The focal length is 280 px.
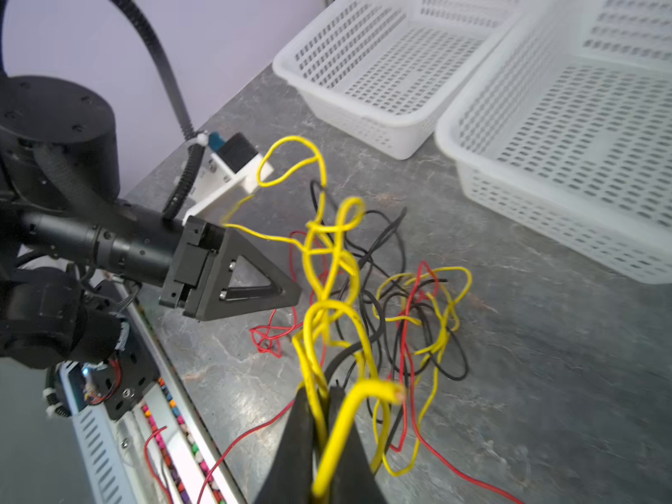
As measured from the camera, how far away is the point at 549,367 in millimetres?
279

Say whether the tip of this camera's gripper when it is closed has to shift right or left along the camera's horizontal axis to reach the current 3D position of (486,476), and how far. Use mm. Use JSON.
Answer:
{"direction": "right", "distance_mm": 135}

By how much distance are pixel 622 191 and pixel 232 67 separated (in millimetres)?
691

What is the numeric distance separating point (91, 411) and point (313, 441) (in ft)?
1.438

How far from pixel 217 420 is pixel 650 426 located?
15.61 inches

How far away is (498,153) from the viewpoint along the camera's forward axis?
37.7 centimetres

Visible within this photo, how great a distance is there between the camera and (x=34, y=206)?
0.539 ft

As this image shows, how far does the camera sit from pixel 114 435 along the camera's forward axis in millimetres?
332

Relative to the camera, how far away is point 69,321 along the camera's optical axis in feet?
0.939

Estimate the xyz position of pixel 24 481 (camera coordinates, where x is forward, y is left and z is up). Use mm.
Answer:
(330, 381, -262)

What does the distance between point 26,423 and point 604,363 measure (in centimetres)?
67.5

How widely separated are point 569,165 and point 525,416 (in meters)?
0.270

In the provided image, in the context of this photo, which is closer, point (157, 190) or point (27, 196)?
point (27, 196)

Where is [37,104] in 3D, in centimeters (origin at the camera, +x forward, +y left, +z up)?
(14.3, 16.6, 7.6)

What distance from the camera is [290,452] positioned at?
66mm

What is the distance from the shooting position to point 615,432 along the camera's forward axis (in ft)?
0.830

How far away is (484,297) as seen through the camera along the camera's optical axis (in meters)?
0.315

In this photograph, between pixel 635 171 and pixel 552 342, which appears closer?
pixel 552 342

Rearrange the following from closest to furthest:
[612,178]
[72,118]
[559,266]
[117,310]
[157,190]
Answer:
[72,118], [559,266], [612,178], [117,310], [157,190]

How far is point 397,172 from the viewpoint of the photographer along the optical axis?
40.6 cm

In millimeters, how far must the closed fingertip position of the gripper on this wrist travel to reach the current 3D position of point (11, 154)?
196

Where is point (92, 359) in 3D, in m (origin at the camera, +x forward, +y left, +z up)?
(0.345, 0.312, -0.128)

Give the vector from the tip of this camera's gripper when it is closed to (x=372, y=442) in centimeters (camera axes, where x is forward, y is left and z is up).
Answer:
(18.6, -4.1, -12.4)

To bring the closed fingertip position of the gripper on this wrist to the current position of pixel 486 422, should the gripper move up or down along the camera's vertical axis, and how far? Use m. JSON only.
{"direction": "down", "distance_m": 0.097}

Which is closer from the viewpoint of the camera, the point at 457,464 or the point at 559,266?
the point at 457,464

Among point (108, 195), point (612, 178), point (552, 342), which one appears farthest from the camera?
point (612, 178)

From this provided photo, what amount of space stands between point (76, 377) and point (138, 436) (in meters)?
0.147
